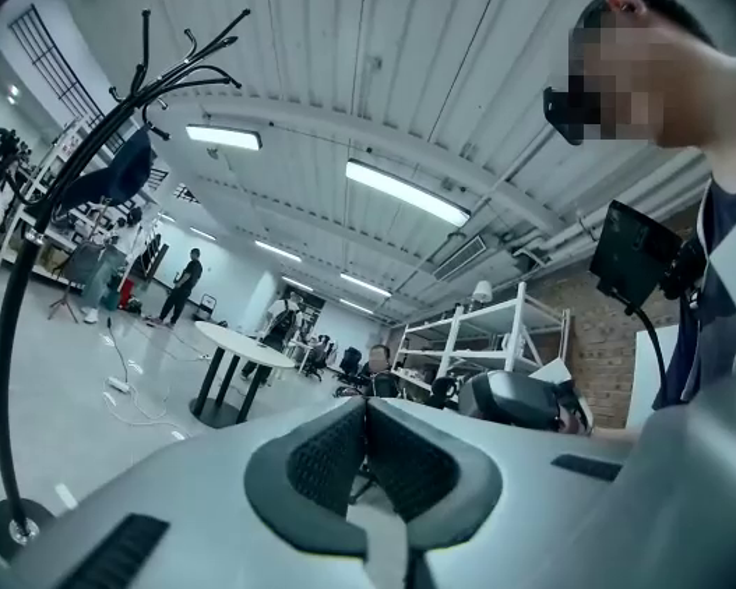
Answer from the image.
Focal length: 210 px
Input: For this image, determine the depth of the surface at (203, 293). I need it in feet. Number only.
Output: 14.8
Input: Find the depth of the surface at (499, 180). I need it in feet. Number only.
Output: 4.7
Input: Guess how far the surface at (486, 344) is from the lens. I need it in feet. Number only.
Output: 8.1
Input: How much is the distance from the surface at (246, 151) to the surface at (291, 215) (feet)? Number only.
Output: 4.1
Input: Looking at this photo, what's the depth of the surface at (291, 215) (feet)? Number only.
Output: 10.8
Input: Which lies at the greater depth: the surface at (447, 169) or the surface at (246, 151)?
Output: surface at (246, 151)
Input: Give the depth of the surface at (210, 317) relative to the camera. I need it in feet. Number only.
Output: 14.7
